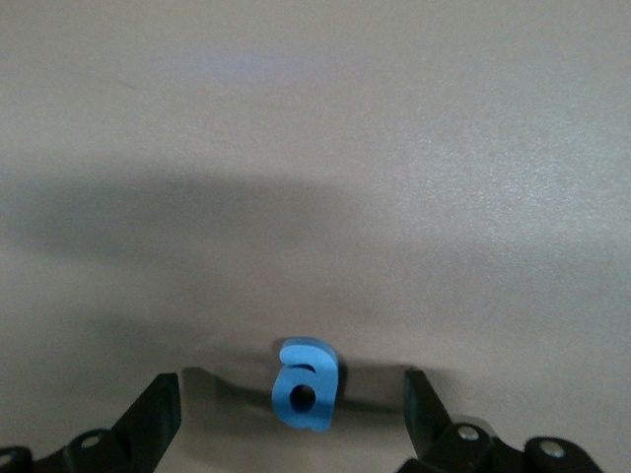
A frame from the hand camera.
Query: How far does the blue letter sit from the gripper fingertips?
Result: My estimate: 1.6 cm.
